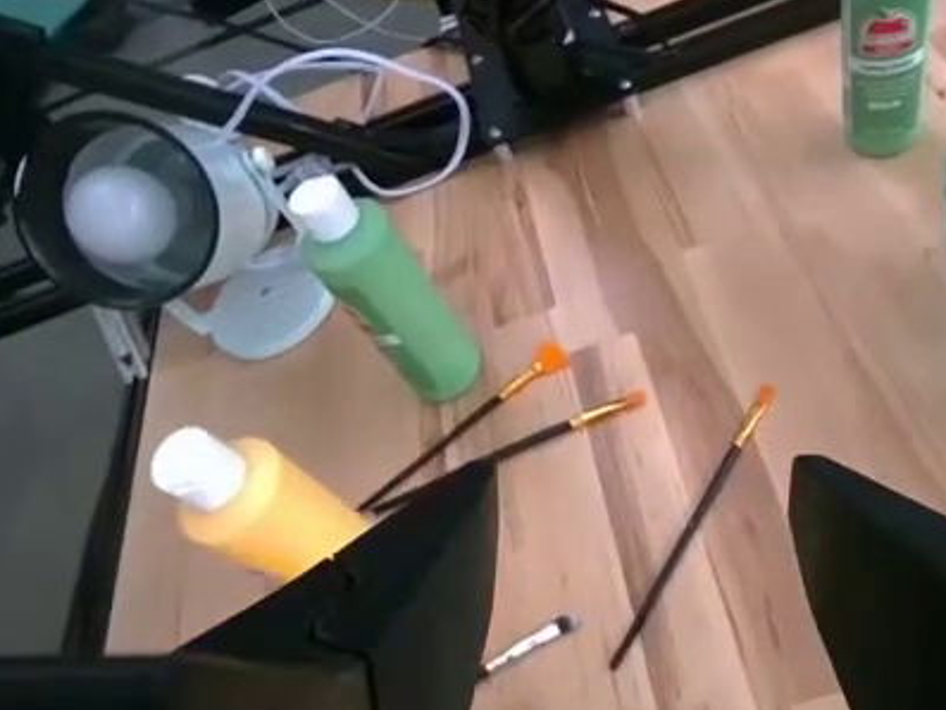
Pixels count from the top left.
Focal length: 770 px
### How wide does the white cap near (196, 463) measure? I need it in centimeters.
3.4 centimeters

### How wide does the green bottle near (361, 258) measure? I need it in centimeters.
4.5 centimeters

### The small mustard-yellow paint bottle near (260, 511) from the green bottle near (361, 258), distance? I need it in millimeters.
135 millimeters

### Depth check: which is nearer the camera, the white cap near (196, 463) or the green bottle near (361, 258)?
the white cap

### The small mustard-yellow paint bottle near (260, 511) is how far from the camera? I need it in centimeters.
31.8 centimeters

